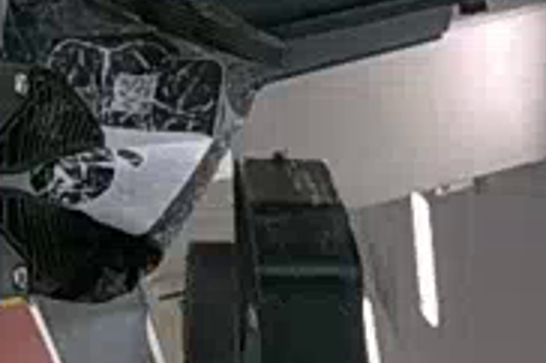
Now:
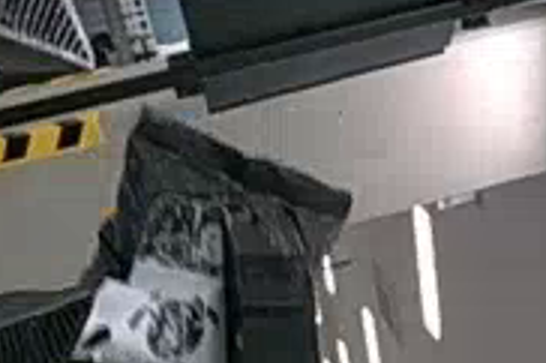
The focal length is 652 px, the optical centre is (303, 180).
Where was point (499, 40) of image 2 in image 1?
[497, 26]
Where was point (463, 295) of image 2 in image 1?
[461, 283]
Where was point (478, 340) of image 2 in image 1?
[475, 327]
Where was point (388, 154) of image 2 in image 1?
[387, 141]
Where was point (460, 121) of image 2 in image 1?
[459, 108]
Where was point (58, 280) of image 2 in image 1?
hidden
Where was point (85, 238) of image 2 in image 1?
hidden
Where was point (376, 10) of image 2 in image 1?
out of view
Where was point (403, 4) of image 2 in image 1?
out of view
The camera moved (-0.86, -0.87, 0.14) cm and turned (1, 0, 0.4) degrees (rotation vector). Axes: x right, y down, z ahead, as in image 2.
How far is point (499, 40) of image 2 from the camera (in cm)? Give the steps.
In image 1: (497, 26)
Lens distortion: small
With the camera's turn undone = (497, 26) rotated by (-1, 0, -0.4) degrees = (495, 37)
Disparity in x = 495 - 499 = -4 px, too small to triangulate
Depth ≈ 256.7 cm
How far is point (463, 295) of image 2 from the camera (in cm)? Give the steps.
In image 1: (461, 283)
Lens distortion: small
With the camera's turn undone = (461, 283) rotated by (-1, 0, -0.4) degrees = (462, 294)
Disparity in x = 462 - 463 = -1 px, too small to triangulate
Depth ≈ 452.4 cm
